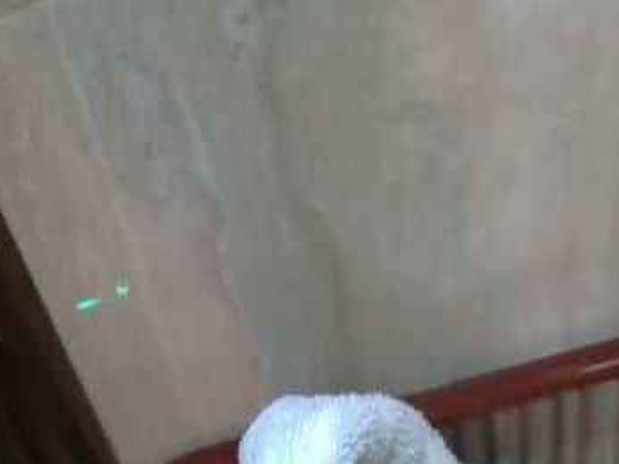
(1) depth from camera for pixel (365, 367)
Measure in cm.
Solution: Looks like 34.5 cm.
(2) Could you estimate how far pixel (605, 20) is from the camera? Measure in cm.
Solution: That's 28.0 cm.
(3) camera to pixel (80, 0) distance pls
Measure in cm.
Solution: Depth: 26.4 cm.
(4) I'm wondering how far pixel (605, 20) is from pixel (365, 367). Measure in cm.
Solution: I'd say 17.4 cm.
